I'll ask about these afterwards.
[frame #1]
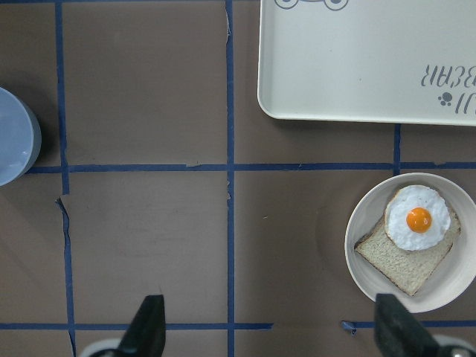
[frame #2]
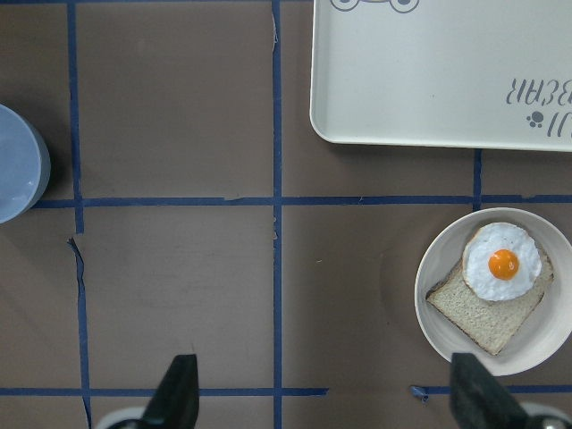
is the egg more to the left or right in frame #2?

right

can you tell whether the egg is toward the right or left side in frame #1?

right

